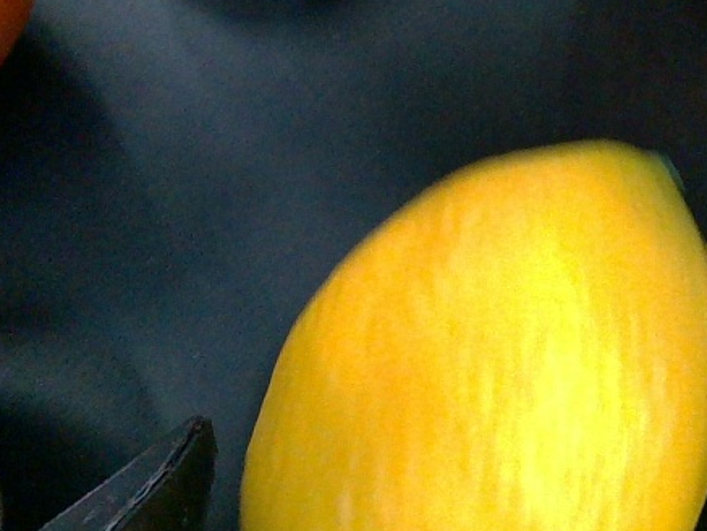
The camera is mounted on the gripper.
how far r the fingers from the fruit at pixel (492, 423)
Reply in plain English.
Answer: Roughly 0.030 m.
